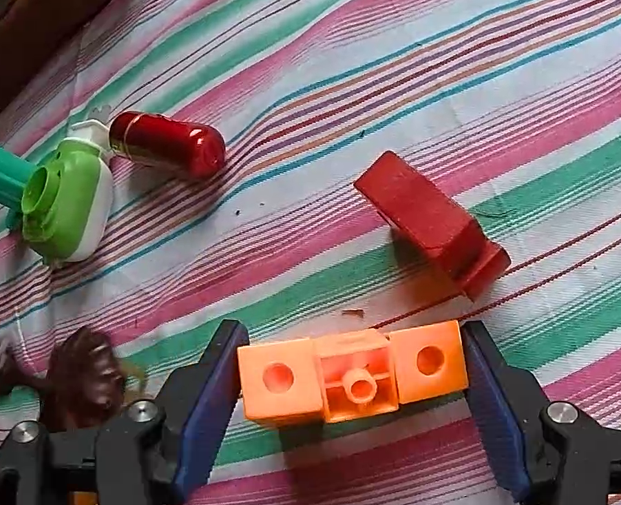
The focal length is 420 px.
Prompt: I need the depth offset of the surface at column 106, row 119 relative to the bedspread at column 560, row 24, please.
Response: 10.6 centimeters.

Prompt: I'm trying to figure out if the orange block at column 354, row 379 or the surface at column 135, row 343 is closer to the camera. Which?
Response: The orange block at column 354, row 379.

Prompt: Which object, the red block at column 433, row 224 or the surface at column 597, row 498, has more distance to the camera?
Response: The red block at column 433, row 224.

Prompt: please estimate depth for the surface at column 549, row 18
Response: 13.3 centimeters.

